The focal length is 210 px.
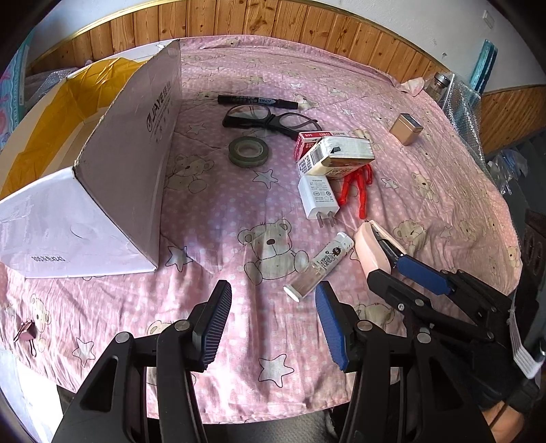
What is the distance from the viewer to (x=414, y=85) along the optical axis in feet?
1.745

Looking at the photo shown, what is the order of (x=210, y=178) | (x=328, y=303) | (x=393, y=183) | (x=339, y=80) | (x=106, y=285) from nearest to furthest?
(x=328, y=303), (x=106, y=285), (x=210, y=178), (x=393, y=183), (x=339, y=80)

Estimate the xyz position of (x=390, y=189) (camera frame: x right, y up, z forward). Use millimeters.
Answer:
(159, 56, 248)

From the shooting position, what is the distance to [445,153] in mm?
372

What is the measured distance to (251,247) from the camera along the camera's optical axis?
0.180 metres

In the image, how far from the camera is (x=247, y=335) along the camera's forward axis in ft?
0.454

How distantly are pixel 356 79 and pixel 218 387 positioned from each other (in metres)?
0.758

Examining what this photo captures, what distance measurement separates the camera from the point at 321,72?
45.2 cm

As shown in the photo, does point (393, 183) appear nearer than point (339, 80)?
Yes

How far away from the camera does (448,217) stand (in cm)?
24.9

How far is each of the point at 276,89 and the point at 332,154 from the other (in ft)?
0.901

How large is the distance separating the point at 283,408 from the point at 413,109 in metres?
0.784

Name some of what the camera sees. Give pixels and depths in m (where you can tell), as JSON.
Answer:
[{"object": "binder clip", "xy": [26, 336]}, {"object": "white charger plug", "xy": [318, 198], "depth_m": 0.196}, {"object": "white cardboard box", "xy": [130, 164], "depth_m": 0.109}, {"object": "black marker", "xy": [258, 101], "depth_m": 0.295}, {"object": "bed", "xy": [218, 218], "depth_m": 0.189}, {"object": "small tube", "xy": [322, 264], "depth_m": 0.176}]

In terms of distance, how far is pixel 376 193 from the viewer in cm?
23.7

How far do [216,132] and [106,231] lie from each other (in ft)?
0.678

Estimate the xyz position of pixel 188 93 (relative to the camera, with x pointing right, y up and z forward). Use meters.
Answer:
(-0.153, 0.251, 0.300)

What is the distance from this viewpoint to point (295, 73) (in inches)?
16.17

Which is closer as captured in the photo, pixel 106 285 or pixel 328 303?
pixel 328 303
